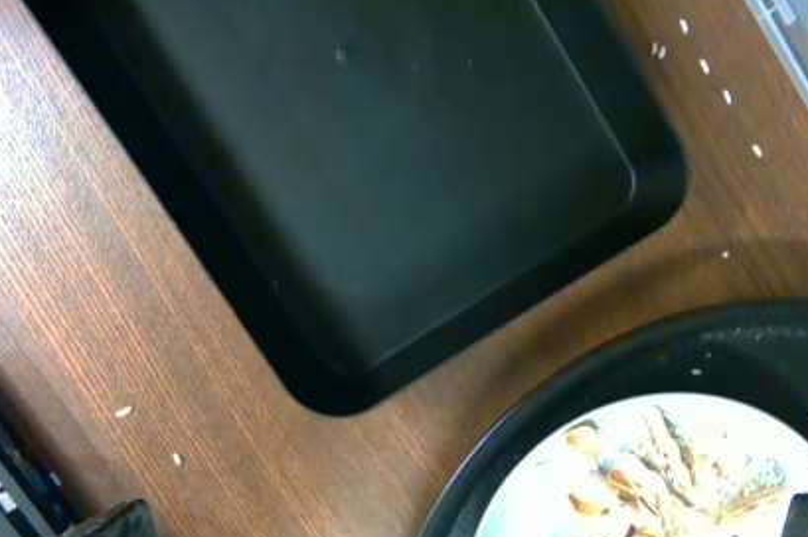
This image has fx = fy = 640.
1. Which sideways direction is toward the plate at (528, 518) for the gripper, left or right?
right
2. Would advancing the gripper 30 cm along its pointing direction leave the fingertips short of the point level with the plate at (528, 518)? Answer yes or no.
no
